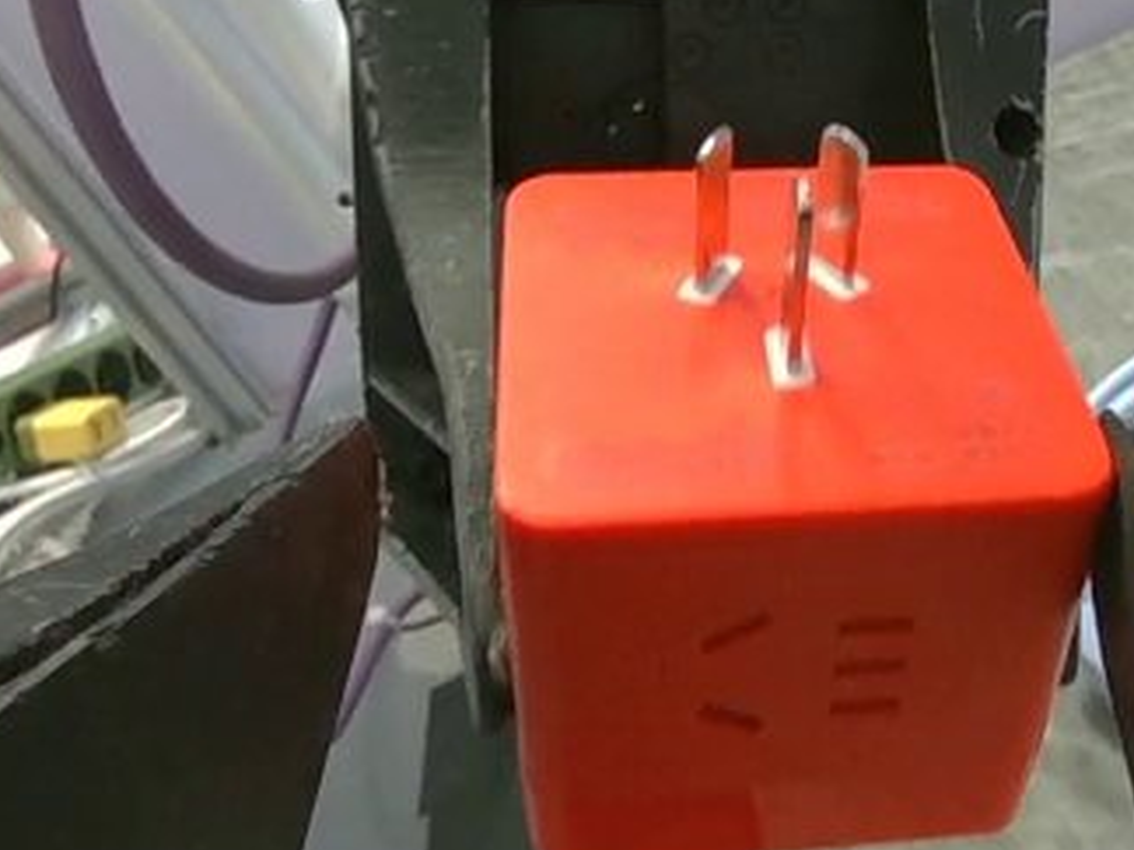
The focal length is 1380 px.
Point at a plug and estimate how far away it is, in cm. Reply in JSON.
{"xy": [803, 463], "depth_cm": 13.0}
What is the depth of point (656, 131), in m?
0.21
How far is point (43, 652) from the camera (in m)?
0.09
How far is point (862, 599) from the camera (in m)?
0.13
